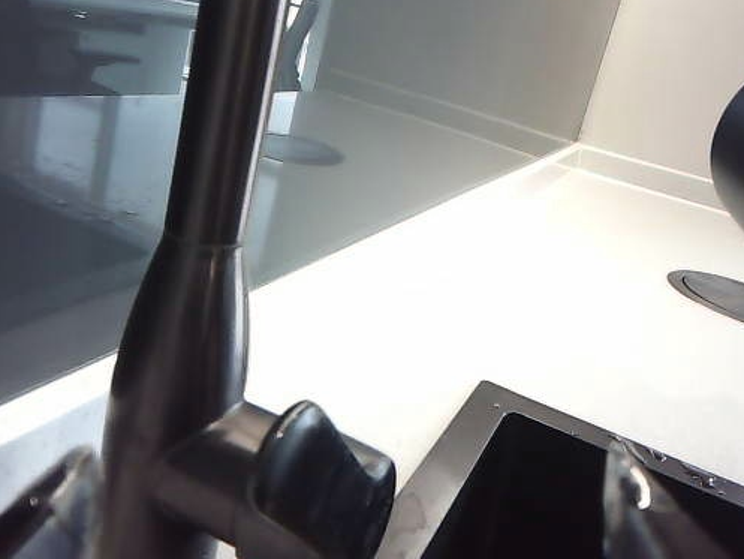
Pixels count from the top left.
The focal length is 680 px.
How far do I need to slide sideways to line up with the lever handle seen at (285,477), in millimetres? Left: 23 mm.
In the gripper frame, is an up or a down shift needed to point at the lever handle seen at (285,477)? Down.
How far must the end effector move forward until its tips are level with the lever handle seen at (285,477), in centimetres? Roughly 5.0 cm.
